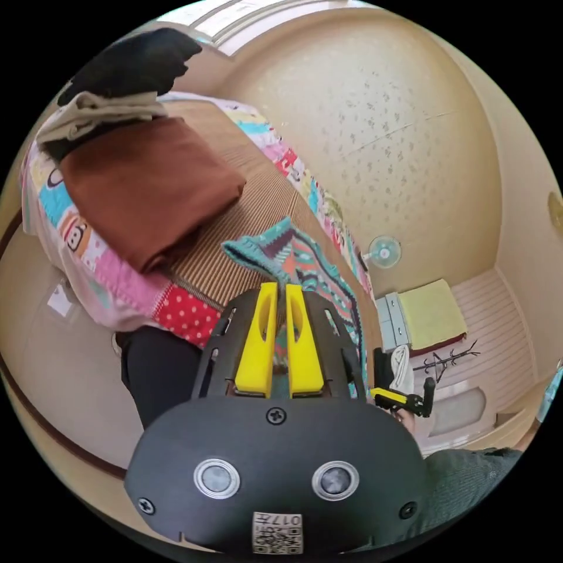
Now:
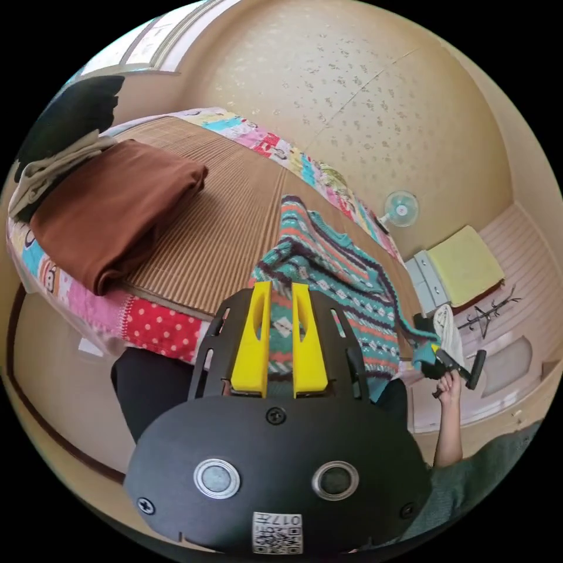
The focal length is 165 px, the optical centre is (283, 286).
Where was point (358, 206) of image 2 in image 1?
[347, 240]
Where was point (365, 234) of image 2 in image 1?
[347, 267]
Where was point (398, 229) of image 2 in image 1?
[377, 269]
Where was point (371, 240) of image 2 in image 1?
[351, 274]
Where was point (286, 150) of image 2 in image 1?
[300, 171]
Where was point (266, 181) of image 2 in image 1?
[282, 202]
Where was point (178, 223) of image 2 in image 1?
[214, 225]
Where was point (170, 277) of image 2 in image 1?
[205, 273]
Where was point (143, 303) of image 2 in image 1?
[181, 292]
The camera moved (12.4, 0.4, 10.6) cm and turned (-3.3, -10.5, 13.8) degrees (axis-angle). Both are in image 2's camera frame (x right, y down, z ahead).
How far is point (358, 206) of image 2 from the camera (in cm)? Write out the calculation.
In image 1: (347, 240)
Lens distortion: too large to triangulate
Estimated depth ~ 185.6 cm
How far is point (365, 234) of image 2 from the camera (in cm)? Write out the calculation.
In image 1: (347, 267)
Lens distortion: too large to triangulate
Estimated depth ~ 143.1 cm
